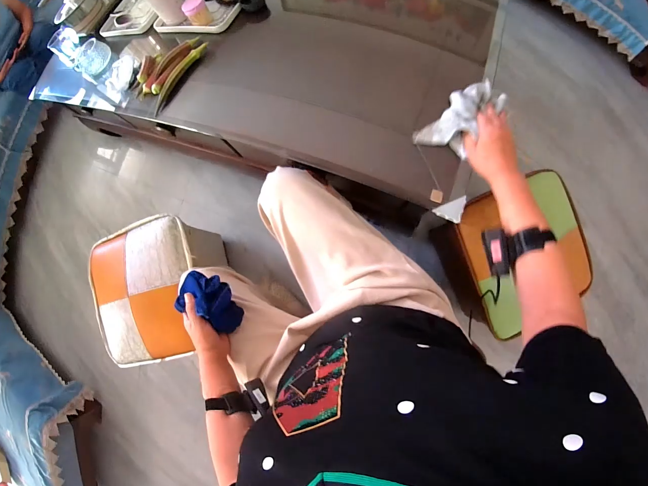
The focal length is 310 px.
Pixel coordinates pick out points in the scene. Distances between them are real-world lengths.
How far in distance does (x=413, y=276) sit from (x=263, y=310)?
29.7 cm

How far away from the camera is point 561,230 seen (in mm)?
556

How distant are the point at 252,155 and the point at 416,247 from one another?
564mm

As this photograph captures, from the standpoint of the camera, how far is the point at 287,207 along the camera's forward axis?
1.753 ft

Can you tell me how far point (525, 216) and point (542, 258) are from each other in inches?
2.66

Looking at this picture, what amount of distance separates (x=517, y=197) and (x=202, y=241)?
952 millimetres

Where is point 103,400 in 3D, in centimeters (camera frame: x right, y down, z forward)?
(-101.6, 68.4, 99.9)

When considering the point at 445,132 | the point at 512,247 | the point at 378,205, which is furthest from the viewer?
the point at 378,205

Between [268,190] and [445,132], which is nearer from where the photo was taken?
[445,132]

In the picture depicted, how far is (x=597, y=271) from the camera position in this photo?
2.974 feet

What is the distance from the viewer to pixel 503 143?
41.0 centimetres

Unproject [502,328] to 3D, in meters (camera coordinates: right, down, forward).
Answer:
(0.400, 0.192, 0.598)

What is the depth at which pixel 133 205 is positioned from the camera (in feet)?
3.560

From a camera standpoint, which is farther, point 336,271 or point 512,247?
point 336,271

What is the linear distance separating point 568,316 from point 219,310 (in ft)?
1.681

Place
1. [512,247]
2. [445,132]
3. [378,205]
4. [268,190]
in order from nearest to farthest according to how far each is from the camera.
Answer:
[512,247], [445,132], [268,190], [378,205]

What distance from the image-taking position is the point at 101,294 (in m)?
0.670

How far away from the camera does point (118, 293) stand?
652 mm

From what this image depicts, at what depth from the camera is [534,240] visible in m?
0.351

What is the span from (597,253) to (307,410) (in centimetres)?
131.9

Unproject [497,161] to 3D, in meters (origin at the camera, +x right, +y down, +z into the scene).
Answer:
(0.254, -0.125, 0.399)

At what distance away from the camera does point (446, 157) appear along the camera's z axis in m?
0.493
